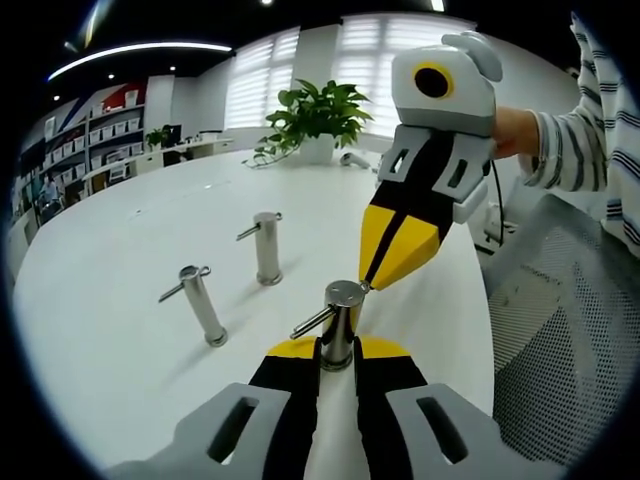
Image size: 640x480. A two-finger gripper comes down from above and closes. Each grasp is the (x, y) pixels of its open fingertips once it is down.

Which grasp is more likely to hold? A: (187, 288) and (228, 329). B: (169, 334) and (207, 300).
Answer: A

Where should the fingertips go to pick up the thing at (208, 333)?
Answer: [[149, 337], [248, 291]]

